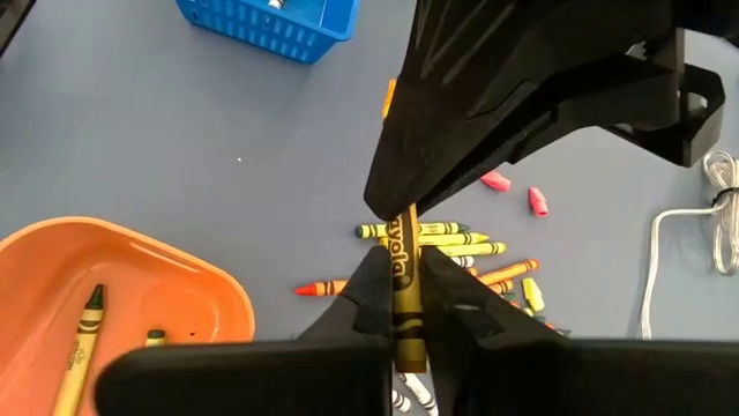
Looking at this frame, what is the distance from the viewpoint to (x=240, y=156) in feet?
0.796

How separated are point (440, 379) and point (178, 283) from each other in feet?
0.584

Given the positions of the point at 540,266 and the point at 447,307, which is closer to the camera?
the point at 447,307

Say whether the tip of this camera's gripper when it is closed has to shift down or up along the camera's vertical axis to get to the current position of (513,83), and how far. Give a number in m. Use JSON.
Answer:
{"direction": "up", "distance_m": 0.047}

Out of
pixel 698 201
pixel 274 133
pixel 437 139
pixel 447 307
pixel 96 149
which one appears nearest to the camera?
pixel 447 307

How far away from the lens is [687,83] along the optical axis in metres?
0.126

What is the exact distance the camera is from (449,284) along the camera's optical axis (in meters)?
0.080

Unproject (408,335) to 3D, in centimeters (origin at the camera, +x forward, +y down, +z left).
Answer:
(8.9, 3.1, -0.9)

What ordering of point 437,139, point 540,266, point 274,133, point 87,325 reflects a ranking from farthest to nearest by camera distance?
point 540,266
point 274,133
point 87,325
point 437,139

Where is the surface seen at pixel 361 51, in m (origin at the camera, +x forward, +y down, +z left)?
(0.293, -0.120, 0.007)

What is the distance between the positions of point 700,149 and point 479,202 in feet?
0.583

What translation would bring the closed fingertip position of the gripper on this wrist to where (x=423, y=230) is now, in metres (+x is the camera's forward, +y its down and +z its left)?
(0.165, -0.001, -0.028)

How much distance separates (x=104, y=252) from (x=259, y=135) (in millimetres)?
111

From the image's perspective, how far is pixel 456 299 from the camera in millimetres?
73

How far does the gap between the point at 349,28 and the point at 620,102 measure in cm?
16.7

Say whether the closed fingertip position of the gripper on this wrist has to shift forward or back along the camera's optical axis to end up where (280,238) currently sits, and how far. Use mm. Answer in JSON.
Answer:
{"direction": "forward", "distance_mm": 132}

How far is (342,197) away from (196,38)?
14.2 centimetres

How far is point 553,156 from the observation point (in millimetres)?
348

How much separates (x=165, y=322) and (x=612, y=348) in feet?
0.732

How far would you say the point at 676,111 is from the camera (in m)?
0.101

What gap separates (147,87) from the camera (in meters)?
0.230

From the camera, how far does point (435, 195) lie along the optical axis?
0.109 meters

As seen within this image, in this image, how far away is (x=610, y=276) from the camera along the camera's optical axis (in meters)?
0.345

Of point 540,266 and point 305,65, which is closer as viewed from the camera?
point 305,65

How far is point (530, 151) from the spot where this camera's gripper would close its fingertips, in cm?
5.1

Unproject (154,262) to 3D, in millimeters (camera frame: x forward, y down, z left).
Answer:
(195, 29, 112)
